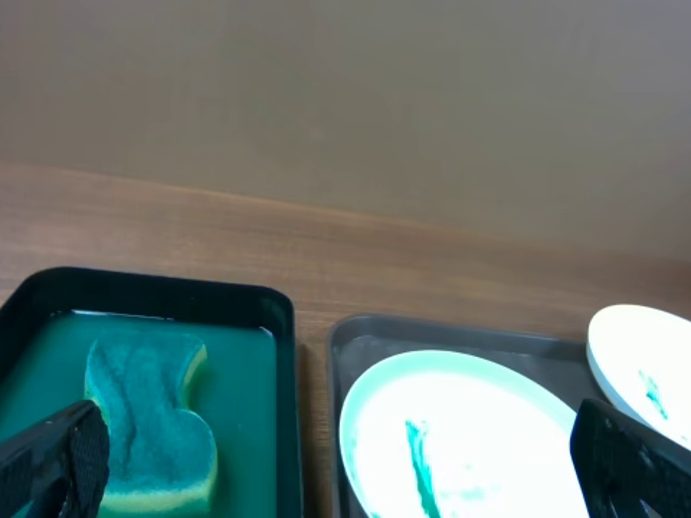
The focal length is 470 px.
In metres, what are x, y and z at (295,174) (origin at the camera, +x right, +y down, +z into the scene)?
(-0.063, -0.107, 0.595)

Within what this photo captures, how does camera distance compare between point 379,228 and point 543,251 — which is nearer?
point 379,228

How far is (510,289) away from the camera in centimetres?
53.3

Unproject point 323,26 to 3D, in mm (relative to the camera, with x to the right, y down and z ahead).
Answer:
(-24, -254, 510)

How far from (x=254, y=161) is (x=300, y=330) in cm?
27.2

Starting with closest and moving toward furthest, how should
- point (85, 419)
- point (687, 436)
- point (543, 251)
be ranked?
point (85, 419), point (687, 436), point (543, 251)

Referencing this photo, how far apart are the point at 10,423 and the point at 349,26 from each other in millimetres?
472

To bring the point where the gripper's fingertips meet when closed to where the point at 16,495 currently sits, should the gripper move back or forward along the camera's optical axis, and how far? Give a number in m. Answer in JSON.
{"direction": "back", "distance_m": 0.025}

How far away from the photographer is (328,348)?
14.08 inches

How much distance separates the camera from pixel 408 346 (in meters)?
0.40

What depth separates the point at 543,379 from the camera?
0.40 metres

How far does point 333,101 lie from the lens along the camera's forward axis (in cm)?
55.3

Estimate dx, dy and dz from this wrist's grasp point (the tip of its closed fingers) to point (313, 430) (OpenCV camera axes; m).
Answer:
(-0.019, 0.078, 0.208)

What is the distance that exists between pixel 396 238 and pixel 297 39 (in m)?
0.26

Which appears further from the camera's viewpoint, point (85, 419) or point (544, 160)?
point (544, 160)

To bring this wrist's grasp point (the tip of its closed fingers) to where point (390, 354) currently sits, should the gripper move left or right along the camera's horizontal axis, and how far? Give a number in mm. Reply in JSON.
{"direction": "right", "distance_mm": 39}

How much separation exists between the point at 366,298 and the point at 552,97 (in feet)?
1.16

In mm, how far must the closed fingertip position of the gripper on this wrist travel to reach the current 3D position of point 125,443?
187

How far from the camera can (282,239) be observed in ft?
1.72

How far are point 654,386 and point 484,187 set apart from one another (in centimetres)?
31.7

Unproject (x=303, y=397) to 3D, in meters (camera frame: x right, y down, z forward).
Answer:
(-0.030, 0.097, 0.327)

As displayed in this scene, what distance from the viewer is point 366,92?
1.808ft

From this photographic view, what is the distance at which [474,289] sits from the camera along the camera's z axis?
0.52m

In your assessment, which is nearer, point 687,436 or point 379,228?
point 687,436

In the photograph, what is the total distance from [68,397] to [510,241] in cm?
55.7

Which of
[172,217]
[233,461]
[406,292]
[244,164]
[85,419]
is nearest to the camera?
[85,419]

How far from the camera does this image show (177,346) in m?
0.30
